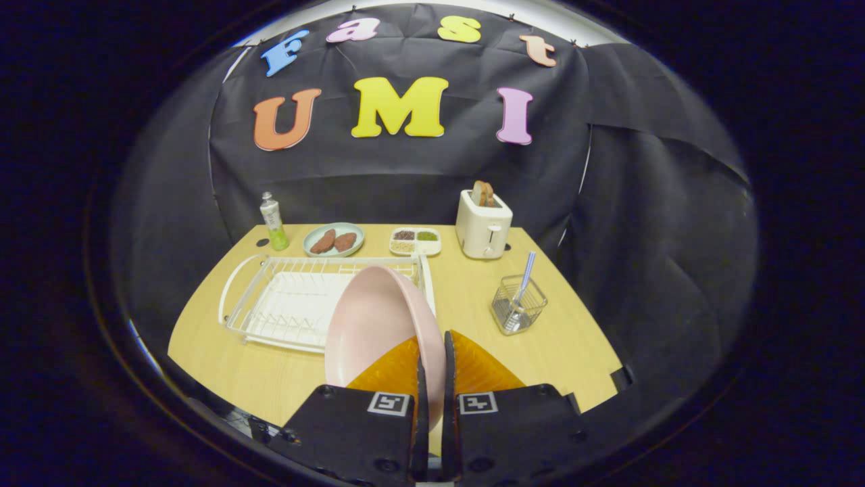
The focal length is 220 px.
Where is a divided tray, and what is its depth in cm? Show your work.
Position in the image: (415, 241)
Endpoints: (389, 241), (440, 241)
Size in pixels = 440 − 389 = 51 px
Real size ≈ 16.0 cm
Depth = focal length × real size / size in pixels = 220 × 16.0 / 51 = 69.0 cm
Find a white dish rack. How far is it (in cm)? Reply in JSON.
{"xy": [284, 304], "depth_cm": 39.4}
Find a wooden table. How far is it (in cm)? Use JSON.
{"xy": [473, 304], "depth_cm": 47.4}
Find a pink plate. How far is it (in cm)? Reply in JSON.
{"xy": [375, 325], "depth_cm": 22.6}
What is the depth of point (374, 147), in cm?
70.1
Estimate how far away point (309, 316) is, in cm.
37.9
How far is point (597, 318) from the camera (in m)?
0.716
